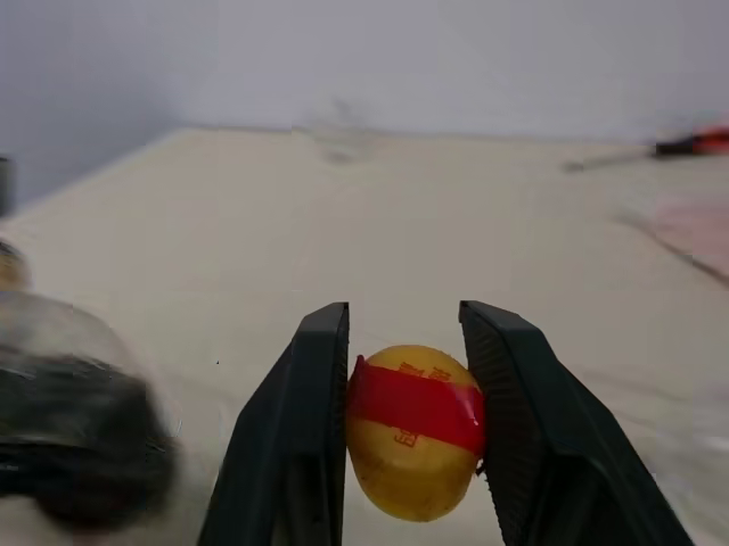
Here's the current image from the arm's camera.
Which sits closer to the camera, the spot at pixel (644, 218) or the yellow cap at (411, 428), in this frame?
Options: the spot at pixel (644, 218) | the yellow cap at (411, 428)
the yellow cap at (411, 428)

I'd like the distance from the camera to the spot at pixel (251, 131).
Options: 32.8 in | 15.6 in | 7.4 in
32.8 in

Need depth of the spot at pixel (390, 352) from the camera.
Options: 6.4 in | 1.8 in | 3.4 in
3.4 in

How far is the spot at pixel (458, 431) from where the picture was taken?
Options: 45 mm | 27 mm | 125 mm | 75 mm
75 mm

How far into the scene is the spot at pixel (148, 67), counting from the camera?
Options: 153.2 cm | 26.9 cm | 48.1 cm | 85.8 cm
85.8 cm

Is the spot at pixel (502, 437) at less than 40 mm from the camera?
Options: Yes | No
No

